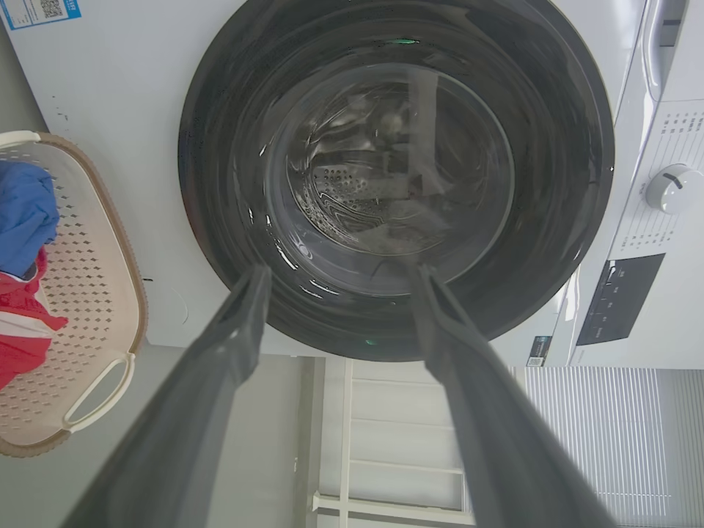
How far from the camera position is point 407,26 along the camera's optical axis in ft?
1.11

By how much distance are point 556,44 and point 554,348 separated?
0.44m

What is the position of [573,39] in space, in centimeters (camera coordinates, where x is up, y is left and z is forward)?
(21.3, -21.1, 33.0)

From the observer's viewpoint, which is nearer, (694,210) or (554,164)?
(554,164)

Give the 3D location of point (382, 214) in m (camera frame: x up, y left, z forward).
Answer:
(0.073, -0.044, 0.530)

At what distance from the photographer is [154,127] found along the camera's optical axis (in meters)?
0.45

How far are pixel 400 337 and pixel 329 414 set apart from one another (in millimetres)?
1739

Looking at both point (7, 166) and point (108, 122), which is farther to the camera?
point (108, 122)

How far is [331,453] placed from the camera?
6.713 ft

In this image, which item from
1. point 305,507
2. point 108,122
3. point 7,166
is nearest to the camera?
point 7,166

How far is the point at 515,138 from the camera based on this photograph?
0.39 metres

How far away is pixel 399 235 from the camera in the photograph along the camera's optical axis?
21.07 inches

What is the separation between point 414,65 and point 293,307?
349 mm

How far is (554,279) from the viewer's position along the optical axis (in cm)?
44.3

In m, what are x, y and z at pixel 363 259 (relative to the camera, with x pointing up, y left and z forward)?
(0.006, -0.017, 0.567)

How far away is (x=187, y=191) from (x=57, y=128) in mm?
218

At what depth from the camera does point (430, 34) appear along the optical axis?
0.34 metres

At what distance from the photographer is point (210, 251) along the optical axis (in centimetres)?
48.0

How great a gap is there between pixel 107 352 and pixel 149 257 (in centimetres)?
15.8

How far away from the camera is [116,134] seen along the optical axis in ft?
1.50

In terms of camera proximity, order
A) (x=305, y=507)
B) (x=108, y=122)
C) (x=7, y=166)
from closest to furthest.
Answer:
(x=7, y=166)
(x=108, y=122)
(x=305, y=507)

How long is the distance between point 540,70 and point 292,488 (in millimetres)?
1913

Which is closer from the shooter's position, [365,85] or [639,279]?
[365,85]
